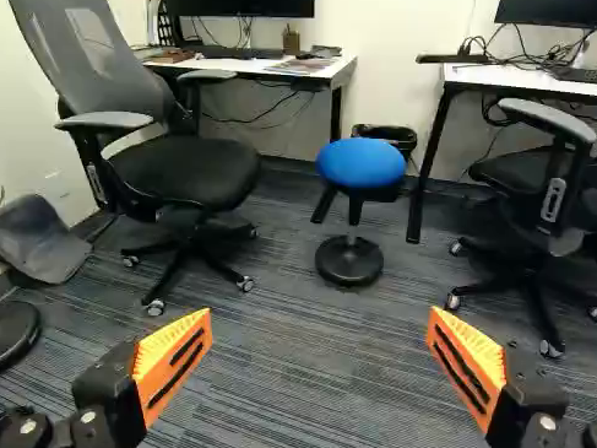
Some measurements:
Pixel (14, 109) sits 1281 mm from the camera.
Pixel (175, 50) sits 1720 mm from the camera.
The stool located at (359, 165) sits 985 mm from the camera.
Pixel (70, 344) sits 1092 mm from the camera.
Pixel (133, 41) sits 1741 mm from the camera.
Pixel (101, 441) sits 91 mm from the camera.
